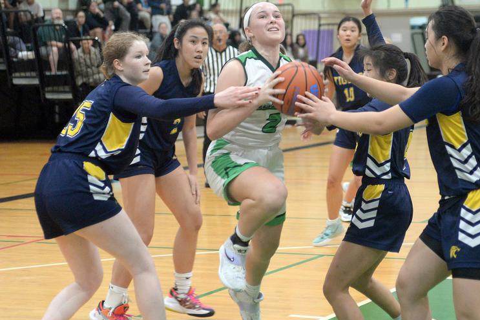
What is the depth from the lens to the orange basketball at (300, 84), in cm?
372.9
